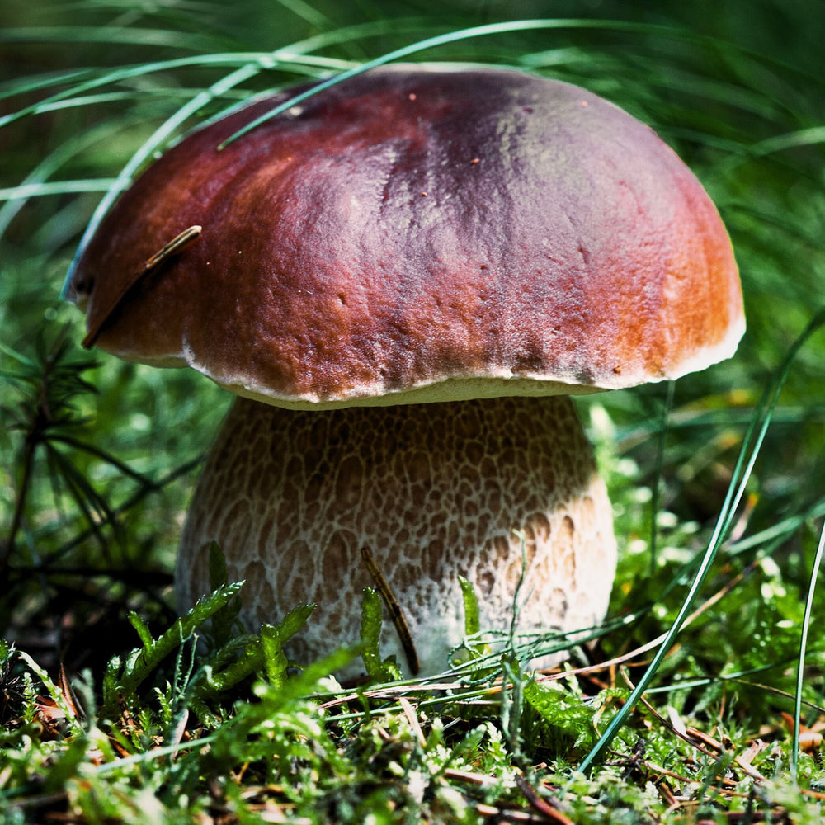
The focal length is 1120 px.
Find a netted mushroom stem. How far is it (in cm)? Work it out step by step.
Pixel: (403, 519)
Endpoints: (189, 516), (611, 519)
Size in the image = √((611 − 189)² + (519 − 516)²) = 422 px
Physical size ≈ 7.9 cm
Distance from the camera = focal length × physical size ÷ size in the image = 1120 × 7.9 ÷ 422 = 21.0 cm
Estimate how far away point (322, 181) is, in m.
0.186
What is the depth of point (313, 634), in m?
0.204
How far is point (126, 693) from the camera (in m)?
0.189
